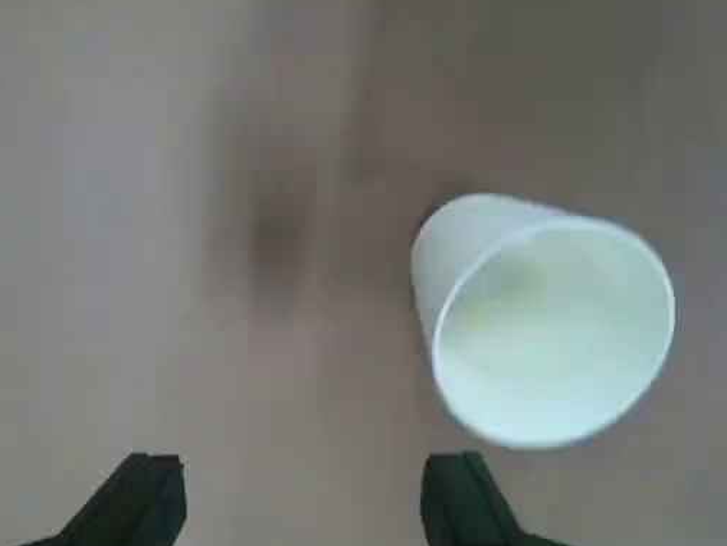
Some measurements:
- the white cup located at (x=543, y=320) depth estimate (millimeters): 233
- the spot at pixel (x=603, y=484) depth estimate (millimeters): 303
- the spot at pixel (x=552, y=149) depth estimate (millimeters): 234
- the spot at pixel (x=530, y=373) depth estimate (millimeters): 213
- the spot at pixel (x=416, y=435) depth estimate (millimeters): 276
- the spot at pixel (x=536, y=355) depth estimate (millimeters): 222
